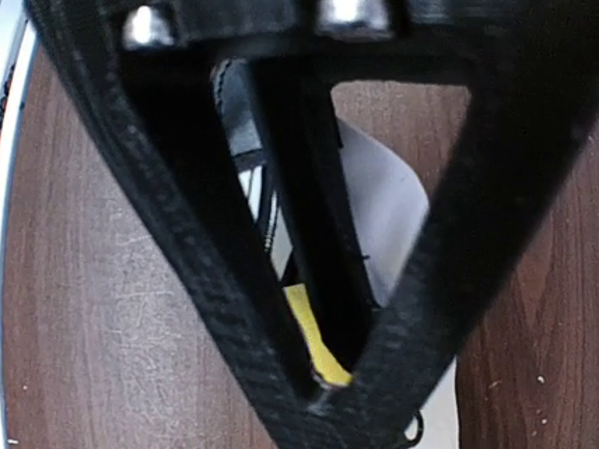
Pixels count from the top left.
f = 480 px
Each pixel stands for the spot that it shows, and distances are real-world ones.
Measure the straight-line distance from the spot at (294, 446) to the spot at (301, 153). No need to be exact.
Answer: approx. 5 cm
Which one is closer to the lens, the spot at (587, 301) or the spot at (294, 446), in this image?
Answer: the spot at (294, 446)
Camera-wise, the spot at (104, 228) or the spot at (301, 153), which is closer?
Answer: the spot at (301, 153)
